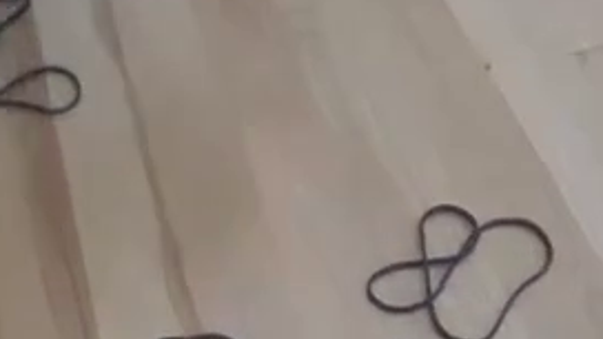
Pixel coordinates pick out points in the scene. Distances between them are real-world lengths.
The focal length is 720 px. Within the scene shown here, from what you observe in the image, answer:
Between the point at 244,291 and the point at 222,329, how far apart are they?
0.022 m

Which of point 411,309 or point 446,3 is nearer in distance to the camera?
point 411,309

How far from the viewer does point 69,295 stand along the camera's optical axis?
338 millimetres

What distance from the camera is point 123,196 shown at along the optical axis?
1.213 ft

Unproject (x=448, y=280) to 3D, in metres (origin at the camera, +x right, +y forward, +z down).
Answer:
(0.068, 0.342, 0.053)

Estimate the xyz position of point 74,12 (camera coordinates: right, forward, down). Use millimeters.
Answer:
(-142, 444, -97)

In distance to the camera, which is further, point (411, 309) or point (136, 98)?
point (136, 98)

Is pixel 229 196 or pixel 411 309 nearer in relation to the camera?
pixel 411 309

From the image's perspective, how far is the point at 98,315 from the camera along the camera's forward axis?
0.332 meters

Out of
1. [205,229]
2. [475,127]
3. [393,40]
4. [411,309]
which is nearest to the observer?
[411,309]

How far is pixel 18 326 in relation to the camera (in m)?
0.329

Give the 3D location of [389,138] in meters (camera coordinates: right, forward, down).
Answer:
(0.044, 0.387, -0.015)

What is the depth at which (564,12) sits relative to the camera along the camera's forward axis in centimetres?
43.3

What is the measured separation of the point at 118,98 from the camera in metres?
0.406

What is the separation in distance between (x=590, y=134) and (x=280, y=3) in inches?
7.40

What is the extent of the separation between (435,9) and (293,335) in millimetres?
215

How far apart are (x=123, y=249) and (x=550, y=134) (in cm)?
22.6

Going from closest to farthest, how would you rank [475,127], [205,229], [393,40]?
[205,229] < [475,127] < [393,40]

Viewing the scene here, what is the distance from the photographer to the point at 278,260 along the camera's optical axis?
34.8 centimetres

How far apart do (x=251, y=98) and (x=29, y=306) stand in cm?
16.3

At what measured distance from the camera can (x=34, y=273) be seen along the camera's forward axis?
345mm

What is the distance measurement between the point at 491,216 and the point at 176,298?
158 mm

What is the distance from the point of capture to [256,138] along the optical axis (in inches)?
15.29
